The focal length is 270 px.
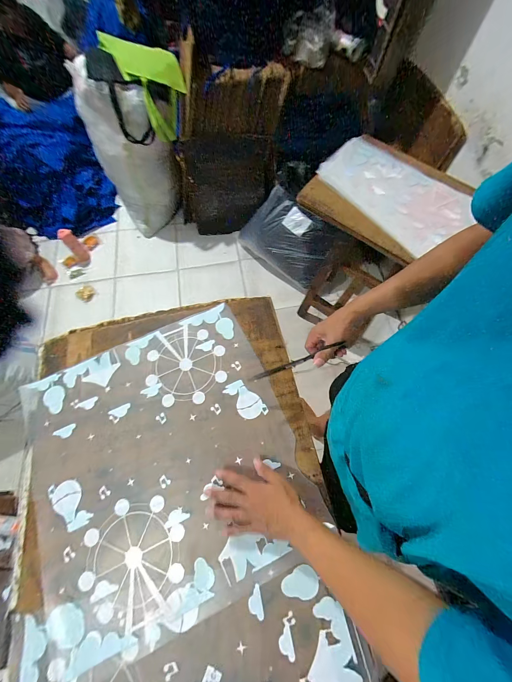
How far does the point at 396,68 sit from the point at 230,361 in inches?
50.68

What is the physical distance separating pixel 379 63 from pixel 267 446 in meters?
1.38

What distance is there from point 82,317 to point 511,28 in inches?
87.33

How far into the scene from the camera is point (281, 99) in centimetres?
115.9

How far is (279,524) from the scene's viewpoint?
1.460 feet

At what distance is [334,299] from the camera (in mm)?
1679

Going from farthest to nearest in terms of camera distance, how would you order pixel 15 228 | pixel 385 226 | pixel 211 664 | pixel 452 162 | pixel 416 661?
pixel 15 228
pixel 452 162
pixel 385 226
pixel 211 664
pixel 416 661

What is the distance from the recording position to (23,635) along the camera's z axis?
46.4cm

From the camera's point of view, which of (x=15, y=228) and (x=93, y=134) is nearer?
(x=93, y=134)

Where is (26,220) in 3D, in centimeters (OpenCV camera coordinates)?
(-149.0, -78.2, 172.2)

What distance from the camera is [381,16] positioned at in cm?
105.8

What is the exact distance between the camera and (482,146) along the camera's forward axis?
3.094 feet

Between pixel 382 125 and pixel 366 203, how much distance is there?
601mm

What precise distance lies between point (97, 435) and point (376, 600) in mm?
574

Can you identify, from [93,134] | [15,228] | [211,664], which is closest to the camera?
[211,664]

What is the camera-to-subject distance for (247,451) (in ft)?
1.89

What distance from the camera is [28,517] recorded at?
539 mm

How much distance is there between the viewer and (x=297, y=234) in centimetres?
146.8

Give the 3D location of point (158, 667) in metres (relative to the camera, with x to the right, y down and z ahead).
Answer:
(-0.164, 0.547, 0.445)

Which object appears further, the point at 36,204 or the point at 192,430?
the point at 36,204

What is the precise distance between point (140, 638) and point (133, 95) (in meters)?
1.75

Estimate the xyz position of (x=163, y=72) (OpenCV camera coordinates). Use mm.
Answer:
(-448, -1295, 1282)

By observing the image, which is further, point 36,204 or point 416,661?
point 36,204
